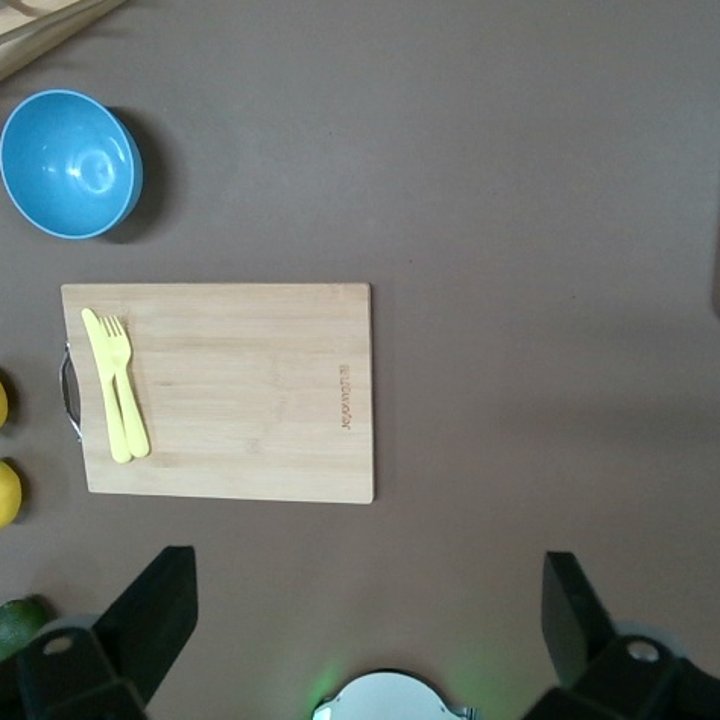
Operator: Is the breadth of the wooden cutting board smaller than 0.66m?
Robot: Yes.
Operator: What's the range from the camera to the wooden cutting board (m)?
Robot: 0.622
